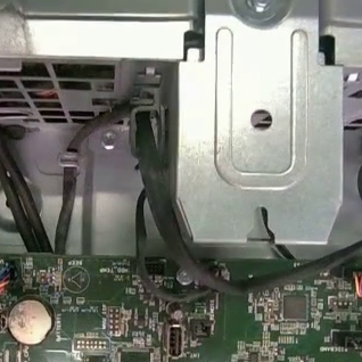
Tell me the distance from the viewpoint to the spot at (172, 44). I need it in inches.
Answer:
5.4 in
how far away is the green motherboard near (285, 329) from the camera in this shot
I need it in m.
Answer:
0.218 m
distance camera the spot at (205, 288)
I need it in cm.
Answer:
21.4 cm
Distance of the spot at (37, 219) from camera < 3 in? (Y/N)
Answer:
N
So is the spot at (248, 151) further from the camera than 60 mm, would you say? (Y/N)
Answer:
Y
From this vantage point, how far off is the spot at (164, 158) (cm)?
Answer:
14.7 cm
